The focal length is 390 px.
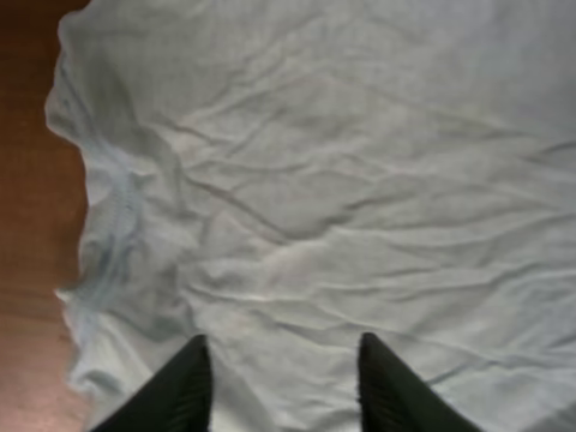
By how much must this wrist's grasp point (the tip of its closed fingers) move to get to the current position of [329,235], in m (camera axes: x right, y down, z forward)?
(0.021, -0.024, 0.097)

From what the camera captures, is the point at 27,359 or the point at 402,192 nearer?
the point at 402,192

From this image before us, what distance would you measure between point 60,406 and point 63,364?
25 mm

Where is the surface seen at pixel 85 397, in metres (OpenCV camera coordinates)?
(-0.111, 0.100, 0.212)

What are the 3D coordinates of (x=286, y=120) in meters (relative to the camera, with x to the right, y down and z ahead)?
(-0.001, -0.047, 0.191)

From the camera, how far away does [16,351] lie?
0.21 meters

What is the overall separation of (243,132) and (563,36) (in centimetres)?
15.5

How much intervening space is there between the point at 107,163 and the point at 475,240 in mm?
188

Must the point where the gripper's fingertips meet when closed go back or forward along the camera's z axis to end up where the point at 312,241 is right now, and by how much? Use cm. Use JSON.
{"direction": "forward", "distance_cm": 9.8}

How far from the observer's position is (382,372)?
0.07 meters

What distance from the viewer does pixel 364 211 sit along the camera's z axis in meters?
0.19

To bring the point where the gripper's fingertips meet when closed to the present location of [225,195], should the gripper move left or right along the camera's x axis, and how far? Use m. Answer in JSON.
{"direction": "left", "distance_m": 0.030}

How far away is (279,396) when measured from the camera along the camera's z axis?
0.20 meters

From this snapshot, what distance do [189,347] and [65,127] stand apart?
167 mm

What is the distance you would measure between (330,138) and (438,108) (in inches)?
2.07

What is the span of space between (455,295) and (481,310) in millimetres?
15

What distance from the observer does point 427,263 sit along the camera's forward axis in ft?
0.62

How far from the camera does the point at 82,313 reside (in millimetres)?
202

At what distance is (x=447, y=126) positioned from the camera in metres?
0.18

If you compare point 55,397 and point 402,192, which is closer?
point 402,192

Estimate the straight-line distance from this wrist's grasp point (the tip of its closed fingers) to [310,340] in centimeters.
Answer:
10.6

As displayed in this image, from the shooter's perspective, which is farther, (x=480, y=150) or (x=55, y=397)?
(x=55, y=397)

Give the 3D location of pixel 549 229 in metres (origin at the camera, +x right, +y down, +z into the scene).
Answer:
(0.124, 0.007, 0.184)

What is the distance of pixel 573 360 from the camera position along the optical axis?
187mm

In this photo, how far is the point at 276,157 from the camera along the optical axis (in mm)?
192
